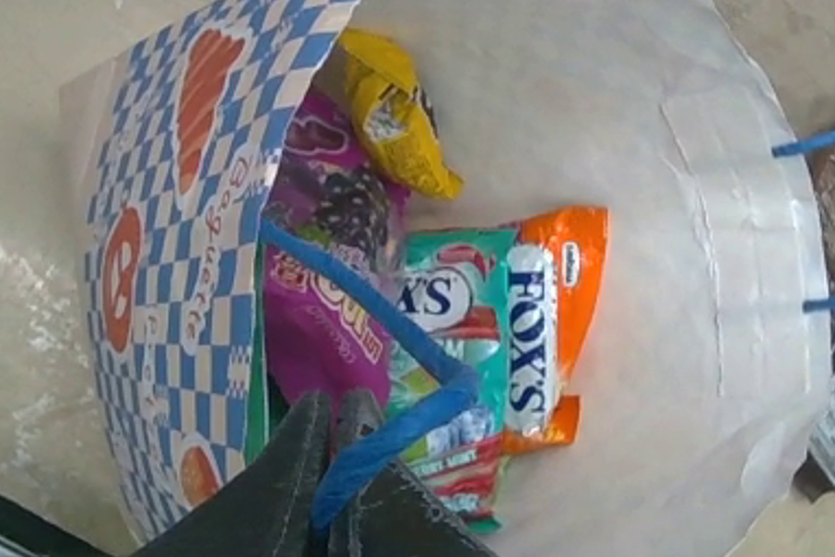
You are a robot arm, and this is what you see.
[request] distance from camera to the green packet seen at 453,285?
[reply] 17.6 inches
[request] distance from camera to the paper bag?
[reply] 16.0 inches
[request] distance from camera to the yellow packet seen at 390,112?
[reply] 16.5 inches
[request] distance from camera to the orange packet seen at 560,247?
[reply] 17.4 inches
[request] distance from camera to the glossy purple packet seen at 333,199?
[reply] 16.0 inches
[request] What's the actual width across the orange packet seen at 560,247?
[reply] 1.6 inches
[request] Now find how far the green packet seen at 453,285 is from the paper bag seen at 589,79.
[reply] 4.9 inches
